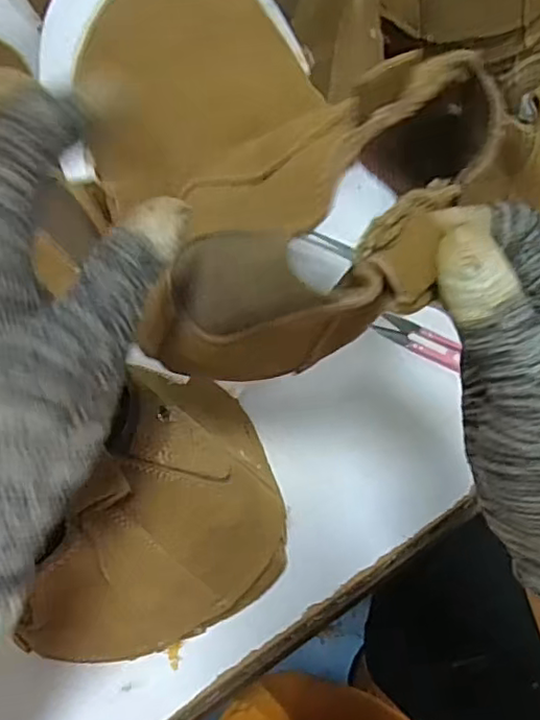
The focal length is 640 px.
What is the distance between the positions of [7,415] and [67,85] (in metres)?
0.234

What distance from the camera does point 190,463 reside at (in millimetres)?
303

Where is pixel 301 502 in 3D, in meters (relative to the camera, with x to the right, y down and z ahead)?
(0.020, 0.094, 0.421)

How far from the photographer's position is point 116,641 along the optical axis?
1.054ft

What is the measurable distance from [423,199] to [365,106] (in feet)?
0.121

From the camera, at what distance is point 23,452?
0.178 meters

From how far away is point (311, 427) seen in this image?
0.475m

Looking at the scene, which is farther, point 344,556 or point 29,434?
point 344,556

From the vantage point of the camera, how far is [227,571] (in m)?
0.335

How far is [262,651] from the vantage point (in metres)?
0.374

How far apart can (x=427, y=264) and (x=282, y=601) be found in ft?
0.826

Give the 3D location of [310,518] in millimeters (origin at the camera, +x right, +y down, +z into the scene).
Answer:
(26, 103, 415)

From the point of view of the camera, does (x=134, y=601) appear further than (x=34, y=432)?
Yes

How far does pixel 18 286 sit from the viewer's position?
177 millimetres

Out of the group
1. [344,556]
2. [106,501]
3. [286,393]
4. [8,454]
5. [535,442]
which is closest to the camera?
[8,454]

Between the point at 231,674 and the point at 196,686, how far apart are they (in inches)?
0.81

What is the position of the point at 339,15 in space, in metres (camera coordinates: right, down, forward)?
(0.049, -0.246, 0.460)

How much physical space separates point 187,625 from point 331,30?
410 millimetres

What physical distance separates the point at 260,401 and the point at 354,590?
5.82 inches

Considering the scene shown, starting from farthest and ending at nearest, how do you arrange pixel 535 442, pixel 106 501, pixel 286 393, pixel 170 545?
pixel 286 393, pixel 170 545, pixel 106 501, pixel 535 442

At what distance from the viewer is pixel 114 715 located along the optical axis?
0.356 meters

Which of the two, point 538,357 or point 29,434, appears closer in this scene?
point 29,434

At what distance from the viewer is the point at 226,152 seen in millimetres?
276
